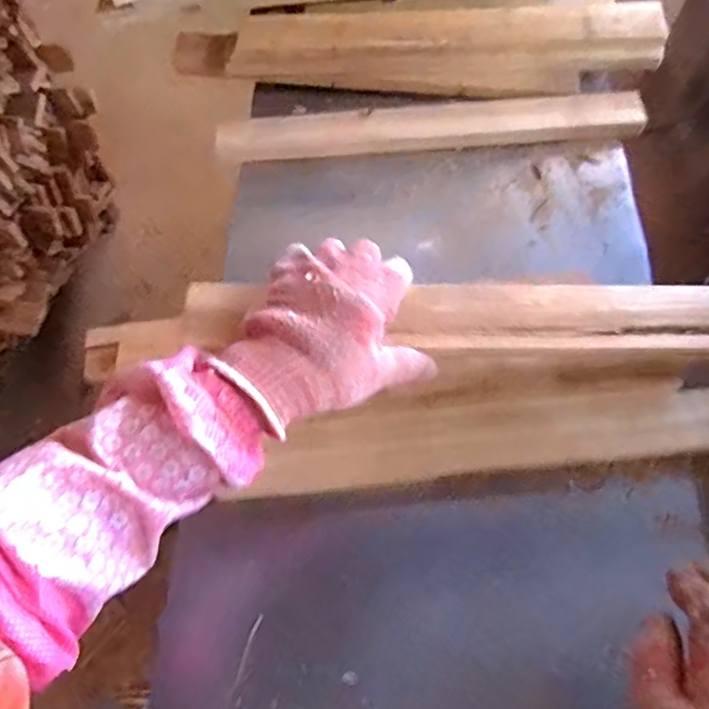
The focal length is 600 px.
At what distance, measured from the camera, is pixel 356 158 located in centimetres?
69.6

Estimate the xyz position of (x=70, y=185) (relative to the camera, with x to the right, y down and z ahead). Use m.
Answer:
(-0.712, -0.422, 1.493)

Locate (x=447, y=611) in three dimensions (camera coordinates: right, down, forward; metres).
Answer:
(0.073, 0.201, 0.471)

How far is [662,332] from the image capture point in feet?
1.437

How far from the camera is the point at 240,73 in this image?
0.723 metres

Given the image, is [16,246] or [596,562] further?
[16,246]

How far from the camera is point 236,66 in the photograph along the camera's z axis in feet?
2.353

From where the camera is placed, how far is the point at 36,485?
12.28 inches

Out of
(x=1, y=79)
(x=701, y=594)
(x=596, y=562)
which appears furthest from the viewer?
(x=1, y=79)

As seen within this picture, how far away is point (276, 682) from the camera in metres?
0.449

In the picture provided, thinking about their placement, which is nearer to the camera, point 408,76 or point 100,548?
point 100,548

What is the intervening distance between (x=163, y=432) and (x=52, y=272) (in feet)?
4.527

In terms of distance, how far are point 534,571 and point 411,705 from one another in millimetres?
141

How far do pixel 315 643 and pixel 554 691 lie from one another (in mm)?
183

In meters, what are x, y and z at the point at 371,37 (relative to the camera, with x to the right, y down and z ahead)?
(0.019, -0.357, 0.691)

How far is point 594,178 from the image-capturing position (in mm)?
677

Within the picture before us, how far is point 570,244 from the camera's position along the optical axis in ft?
2.082

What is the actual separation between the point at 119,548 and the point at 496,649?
29.8cm

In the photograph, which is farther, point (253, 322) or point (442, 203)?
point (442, 203)

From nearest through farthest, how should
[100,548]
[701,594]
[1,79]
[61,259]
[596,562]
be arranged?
[100,548], [701,594], [596,562], [1,79], [61,259]

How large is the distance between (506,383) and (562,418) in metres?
0.056

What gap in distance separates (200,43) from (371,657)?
678 millimetres

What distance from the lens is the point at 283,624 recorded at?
0.468 m
